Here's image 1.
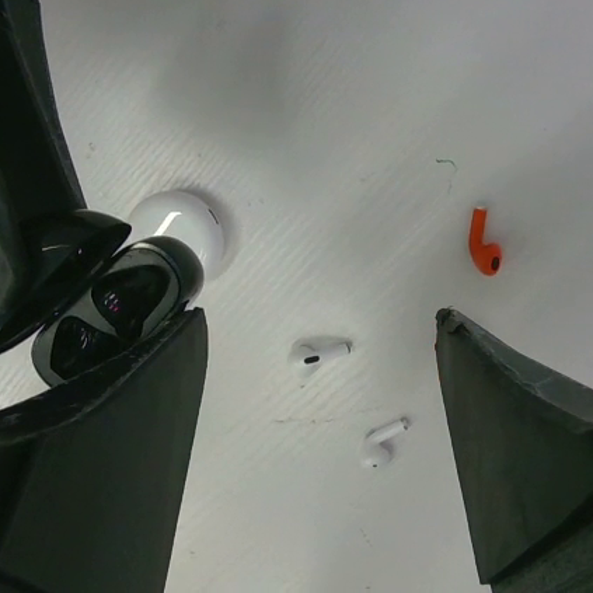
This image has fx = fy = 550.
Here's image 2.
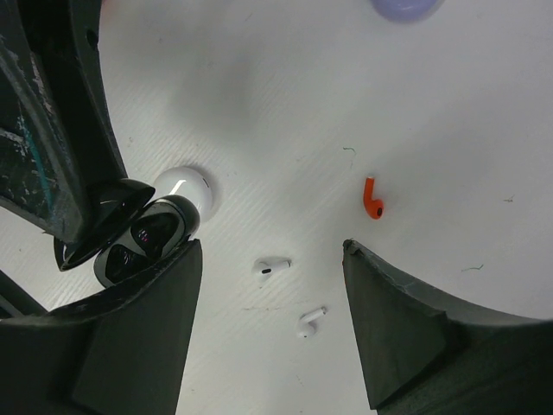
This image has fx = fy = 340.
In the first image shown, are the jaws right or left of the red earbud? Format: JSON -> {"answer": "left"}
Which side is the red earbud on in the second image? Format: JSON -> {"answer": "right"}
